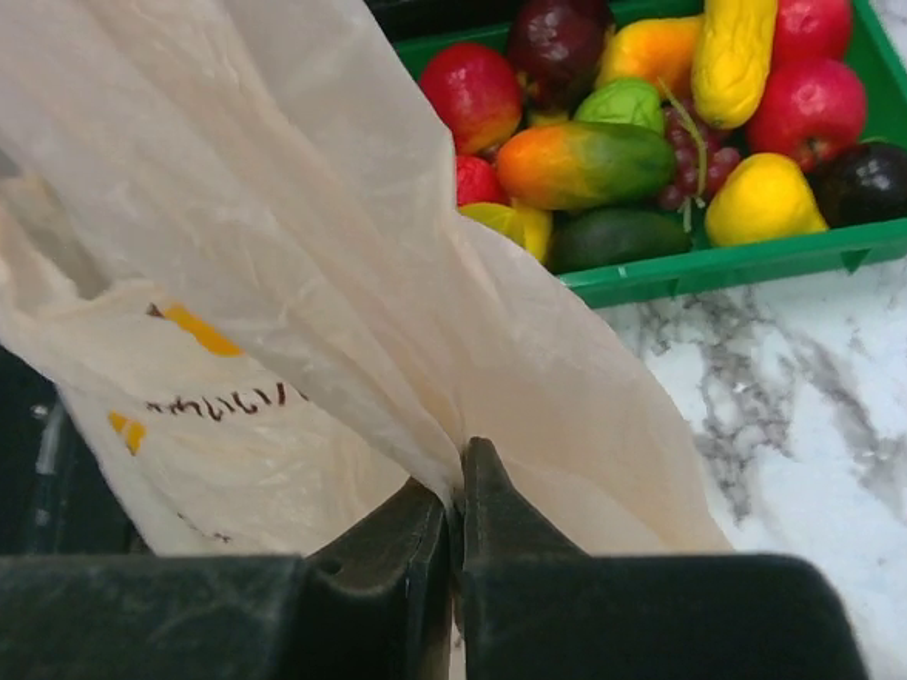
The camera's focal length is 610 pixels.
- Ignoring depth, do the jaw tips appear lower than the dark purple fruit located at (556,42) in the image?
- Yes.
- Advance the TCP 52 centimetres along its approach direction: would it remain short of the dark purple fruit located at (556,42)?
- no
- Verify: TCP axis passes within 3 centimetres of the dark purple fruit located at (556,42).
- no
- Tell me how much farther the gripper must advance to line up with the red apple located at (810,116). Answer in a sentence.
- I'd say 30.6 centimetres.
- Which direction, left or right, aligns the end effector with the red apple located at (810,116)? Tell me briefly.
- Right, judging by the image.
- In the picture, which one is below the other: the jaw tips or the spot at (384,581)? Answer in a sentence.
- In the picture, the spot at (384,581) is below the jaw tips.
